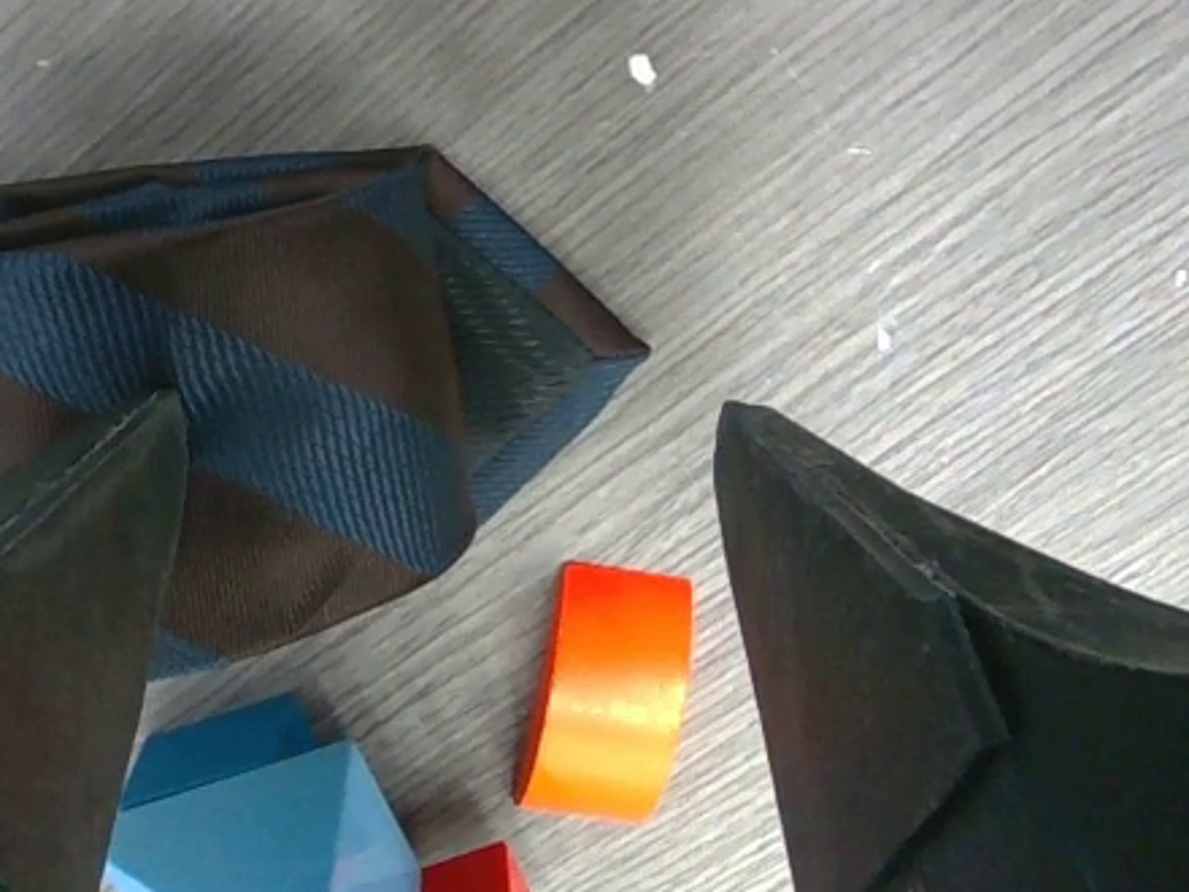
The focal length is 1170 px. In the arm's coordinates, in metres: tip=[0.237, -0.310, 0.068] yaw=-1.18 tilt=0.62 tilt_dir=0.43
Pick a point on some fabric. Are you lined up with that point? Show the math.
Fabric: pixel (390, 355)
Where the gripper would land, going straight down: (447, 364)
Error right in the image ≈ -0.008 m
Error up in the image ≈ 0.004 m
Image right, in the arm's axes = (cos(yaw), sin(yaw)) = (cos(-1.18), sin(-1.18)) = (0.381, -0.925)
Image up, in the arm's axes = (-sin(yaw), cos(yaw)) = (0.925, 0.381)
Move = error right * image right + error up * image up = -0.008 * (0.381, -0.925) + 0.004 * (0.925, 0.381) = (0.001, 0.009) m
New position = tip + move = (0.237, -0.310) + (0.001, 0.009) = (0.238, -0.301) m
Distance to move = sqrt(0.001^2 + 0.009^2) = 0.009 m
Lined up (within 0.02 m)? 0.009 < 0.02, so yes
